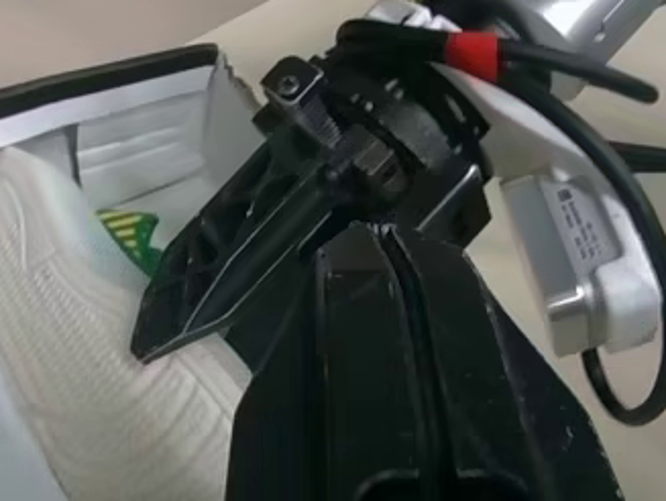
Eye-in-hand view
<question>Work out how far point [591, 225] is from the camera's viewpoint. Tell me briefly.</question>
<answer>Measured from the camera, point [591, 225] is 7.6 in away.</answer>
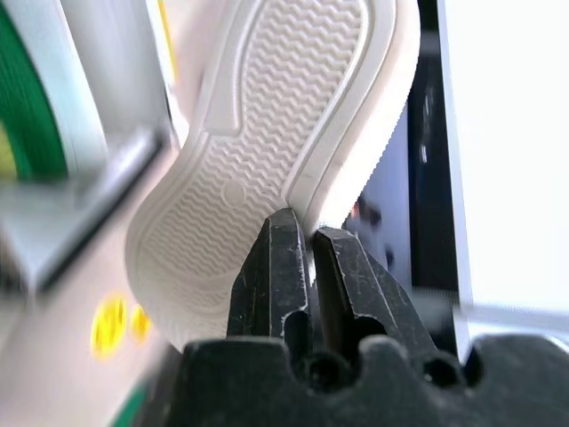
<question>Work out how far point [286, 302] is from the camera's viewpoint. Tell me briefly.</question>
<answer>Measured from the camera, point [286, 302] is 2.5 in away.</answer>
